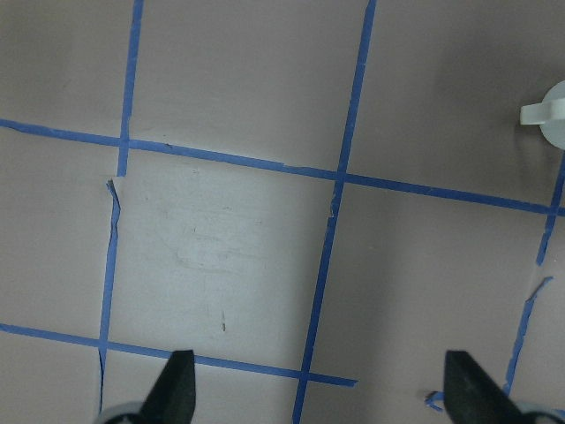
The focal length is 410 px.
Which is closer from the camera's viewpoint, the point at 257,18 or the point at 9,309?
the point at 257,18

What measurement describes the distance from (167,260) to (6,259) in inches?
7.27

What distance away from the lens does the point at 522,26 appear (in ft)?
1.39

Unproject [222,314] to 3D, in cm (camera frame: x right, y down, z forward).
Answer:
(-7.3, 11.7, 47.3)

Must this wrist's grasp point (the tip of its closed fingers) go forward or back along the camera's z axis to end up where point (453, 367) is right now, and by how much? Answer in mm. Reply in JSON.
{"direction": "back", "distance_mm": 23}

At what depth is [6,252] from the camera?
465 millimetres

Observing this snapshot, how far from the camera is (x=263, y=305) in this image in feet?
1.54

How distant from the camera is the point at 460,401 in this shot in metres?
0.13

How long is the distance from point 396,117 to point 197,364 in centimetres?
36.1

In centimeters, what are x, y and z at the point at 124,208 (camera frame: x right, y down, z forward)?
(-17.9, -0.5, 45.7)

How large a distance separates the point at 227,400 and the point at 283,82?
0.37 metres

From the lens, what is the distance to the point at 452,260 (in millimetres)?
461

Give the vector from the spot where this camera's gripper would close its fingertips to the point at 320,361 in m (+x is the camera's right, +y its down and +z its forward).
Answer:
(0.029, 0.116, 0.320)

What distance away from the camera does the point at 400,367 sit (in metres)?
0.48

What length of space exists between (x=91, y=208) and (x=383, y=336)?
363 mm

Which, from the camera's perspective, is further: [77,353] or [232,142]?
[77,353]

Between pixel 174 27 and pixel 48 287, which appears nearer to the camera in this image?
pixel 174 27

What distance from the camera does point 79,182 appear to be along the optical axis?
1.487ft

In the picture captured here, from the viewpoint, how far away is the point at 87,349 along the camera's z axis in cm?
48.1

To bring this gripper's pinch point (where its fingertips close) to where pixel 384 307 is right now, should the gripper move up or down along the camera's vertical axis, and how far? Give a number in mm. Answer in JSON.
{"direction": "down", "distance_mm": 51}

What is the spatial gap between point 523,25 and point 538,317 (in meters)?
0.32

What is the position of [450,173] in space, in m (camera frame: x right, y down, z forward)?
(0.181, -0.044, 0.447)

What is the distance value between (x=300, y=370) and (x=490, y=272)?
24.5 cm

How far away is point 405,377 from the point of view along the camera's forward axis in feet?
1.58

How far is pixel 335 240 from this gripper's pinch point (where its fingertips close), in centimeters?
30.3
